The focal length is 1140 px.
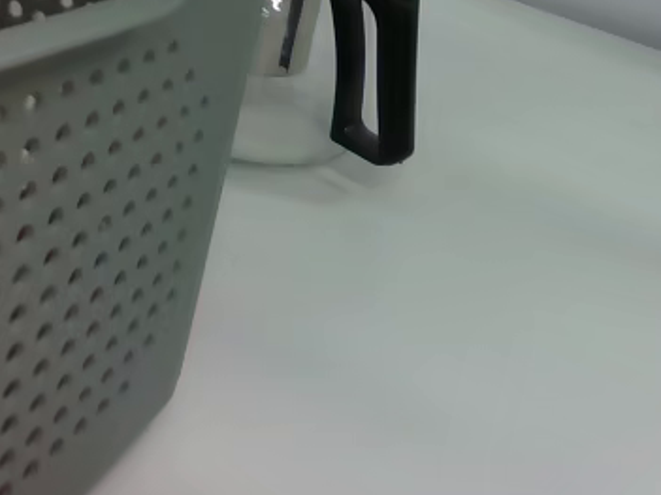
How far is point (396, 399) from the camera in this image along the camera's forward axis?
40.7 cm

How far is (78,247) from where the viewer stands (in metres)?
0.274

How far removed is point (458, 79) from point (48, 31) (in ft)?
1.650

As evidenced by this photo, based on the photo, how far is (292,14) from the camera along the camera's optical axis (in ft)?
1.715

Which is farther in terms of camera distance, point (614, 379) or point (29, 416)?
point (614, 379)

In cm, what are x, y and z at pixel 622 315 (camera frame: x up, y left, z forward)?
(-2.9, -12.6, 49.0)

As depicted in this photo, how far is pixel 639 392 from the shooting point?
442 mm

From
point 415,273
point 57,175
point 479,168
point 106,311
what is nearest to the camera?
point 57,175

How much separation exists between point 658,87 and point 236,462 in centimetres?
50.5

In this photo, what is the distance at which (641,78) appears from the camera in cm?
78.0

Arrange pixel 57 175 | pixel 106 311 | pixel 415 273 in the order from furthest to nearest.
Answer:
pixel 415 273
pixel 106 311
pixel 57 175

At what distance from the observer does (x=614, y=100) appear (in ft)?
2.382

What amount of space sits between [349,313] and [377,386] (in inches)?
1.81

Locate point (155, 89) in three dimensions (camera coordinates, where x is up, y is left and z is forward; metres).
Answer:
(0.038, 0.042, 0.276)

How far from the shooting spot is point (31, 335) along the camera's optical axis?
10.54 inches

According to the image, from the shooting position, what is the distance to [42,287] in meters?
0.264

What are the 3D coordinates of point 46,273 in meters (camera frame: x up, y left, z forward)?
(-0.006, 0.063, 0.263)

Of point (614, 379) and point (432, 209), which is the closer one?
point (614, 379)

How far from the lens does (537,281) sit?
0.502 m

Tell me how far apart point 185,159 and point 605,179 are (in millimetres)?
360

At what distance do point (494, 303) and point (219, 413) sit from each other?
14.3 cm

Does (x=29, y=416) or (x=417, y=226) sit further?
(x=417, y=226)

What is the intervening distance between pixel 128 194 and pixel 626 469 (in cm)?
21.1
